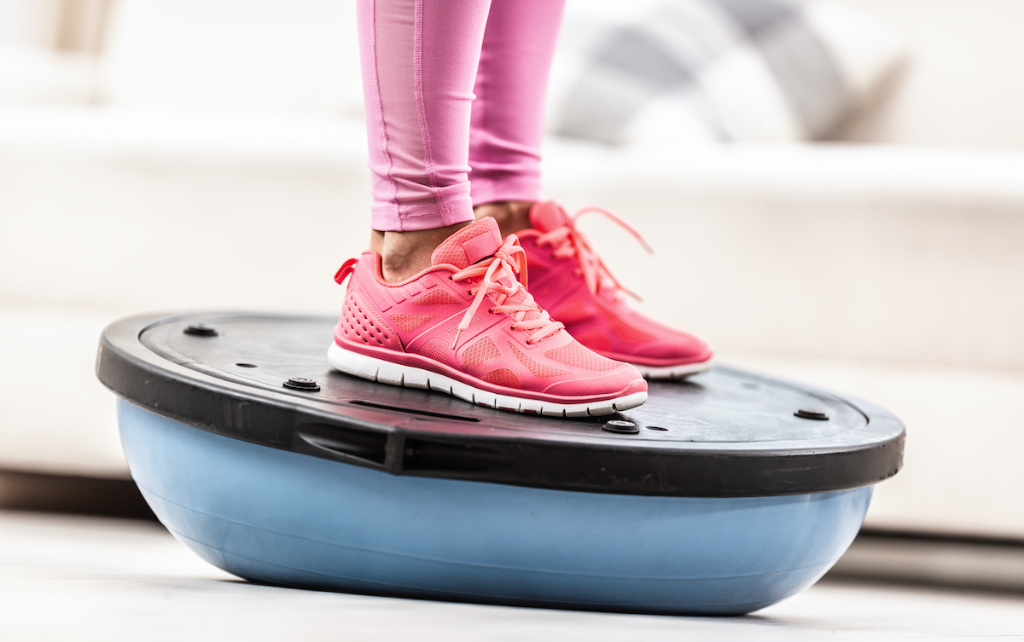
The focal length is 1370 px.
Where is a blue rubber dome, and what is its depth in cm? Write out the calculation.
Position in the image: (485, 479)
Opposite edges: (122, 436), (859, 517)
Apparent size = sqrt((859 - 122)**2 + (517 - 436)**2) = 741 px
Actual size ~ 56.0 cm
Distance = focal length * actual size / apparent size = 1370 * 56.0 / 741 = 103.5 cm
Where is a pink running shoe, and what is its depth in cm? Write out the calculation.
Position in the image: (472, 334)
Opposite edges: (337, 279), (644, 390)
Apparent size = sqrt((644 - 337)**2 + (390 - 279)**2) = 326 px
Actual size ~ 26.1 cm
Distance = focal length * actual size / apparent size = 1370 * 26.1 / 326 = 109.7 cm
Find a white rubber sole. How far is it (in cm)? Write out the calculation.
Position in the image: (465, 390)
Opposite edges: (327, 359), (643, 401)
Apparent size = sqrt((643 - 327)**2 + (401 - 359)**2) = 319 px
Actual size ~ 26.1 cm
Distance = focal length * actual size / apparent size = 1370 * 26.1 / 319 = 112.1 cm
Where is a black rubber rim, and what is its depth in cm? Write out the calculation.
Position in the image: (483, 430)
Opposite edges: (102, 380), (895, 472)
Apparent size = sqrt((895 - 102)**2 + (472 - 380)**2) = 798 px
Actual size ~ 58.8 cm
Distance = focal length * actual size / apparent size = 1370 * 58.8 / 798 = 100.9 cm
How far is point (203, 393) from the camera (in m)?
1.042
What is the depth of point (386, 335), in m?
1.120
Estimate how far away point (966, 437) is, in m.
1.529
